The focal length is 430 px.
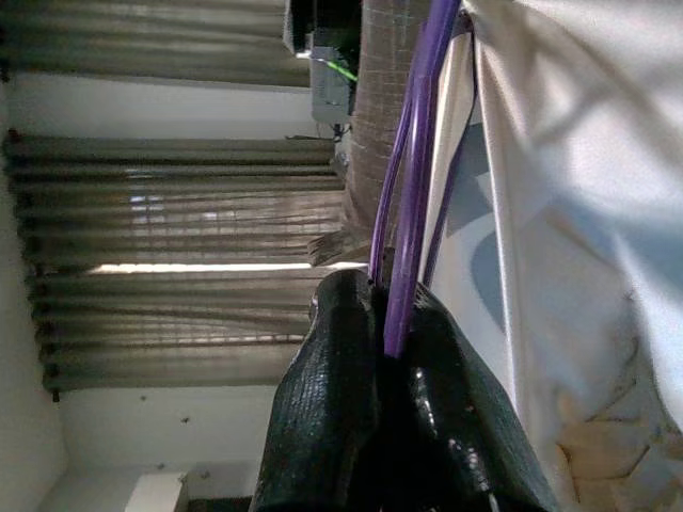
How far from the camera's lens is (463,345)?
67mm

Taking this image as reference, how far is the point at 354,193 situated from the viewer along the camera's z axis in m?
0.628

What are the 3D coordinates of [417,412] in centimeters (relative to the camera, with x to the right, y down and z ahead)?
(1.0, 2.2, 5.9)

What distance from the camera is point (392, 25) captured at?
0.448m

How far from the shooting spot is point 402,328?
65 millimetres

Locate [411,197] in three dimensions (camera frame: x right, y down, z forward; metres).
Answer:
(0.010, -0.008, 0.061)

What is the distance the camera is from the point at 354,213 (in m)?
0.648

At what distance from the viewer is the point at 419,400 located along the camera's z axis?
59mm

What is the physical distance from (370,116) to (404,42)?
0.106 meters

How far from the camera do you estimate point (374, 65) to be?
0.490 m

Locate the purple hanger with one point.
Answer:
[411, 191]

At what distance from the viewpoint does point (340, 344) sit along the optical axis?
0.213 ft
